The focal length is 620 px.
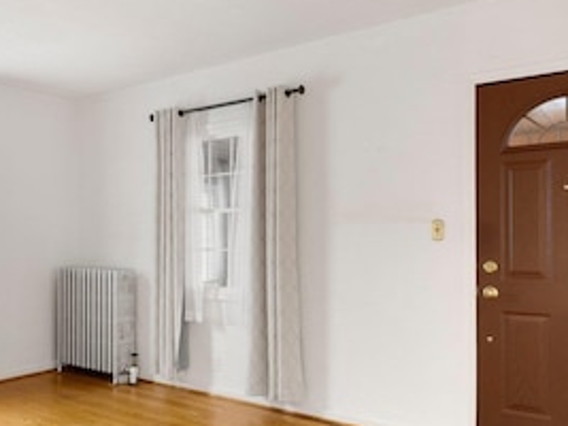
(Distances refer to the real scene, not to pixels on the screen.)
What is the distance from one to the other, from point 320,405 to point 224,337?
95 centimetres

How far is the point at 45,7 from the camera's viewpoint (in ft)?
11.6

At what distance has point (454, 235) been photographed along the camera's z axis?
402cm

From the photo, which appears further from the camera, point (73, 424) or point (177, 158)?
point (177, 158)

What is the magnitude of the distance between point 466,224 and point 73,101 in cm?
386

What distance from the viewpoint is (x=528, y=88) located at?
3.88 meters

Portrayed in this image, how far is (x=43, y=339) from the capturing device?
5.46m

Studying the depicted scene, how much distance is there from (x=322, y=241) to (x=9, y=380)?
9.89 ft

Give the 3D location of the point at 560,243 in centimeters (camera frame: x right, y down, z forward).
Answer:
(147, 18, 379)

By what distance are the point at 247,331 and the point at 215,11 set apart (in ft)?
7.74

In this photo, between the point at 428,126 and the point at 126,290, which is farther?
the point at 126,290

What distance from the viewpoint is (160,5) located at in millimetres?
3655

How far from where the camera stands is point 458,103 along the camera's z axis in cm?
404

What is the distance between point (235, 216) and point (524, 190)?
2039 millimetres

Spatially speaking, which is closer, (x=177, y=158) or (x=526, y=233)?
(x=526, y=233)

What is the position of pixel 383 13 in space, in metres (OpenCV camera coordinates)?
(0.58, -1.23, 4.10)

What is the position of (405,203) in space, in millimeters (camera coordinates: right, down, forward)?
(729, -52, 4183)

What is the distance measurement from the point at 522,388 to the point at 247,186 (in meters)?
2.23

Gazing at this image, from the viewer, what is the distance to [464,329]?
3.97m

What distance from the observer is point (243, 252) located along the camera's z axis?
4.82m

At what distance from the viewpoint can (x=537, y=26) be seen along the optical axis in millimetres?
3848
